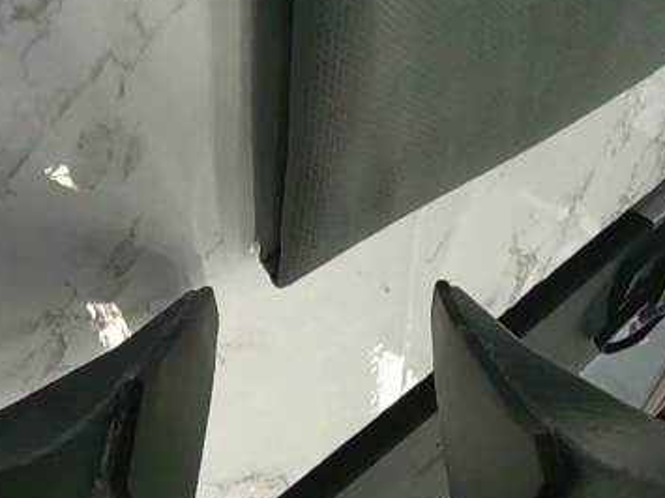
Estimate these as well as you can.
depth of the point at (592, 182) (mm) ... 290
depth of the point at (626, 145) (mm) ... 293
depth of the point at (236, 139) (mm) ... 137
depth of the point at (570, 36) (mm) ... 174
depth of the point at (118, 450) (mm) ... 83
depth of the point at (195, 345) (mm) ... 127
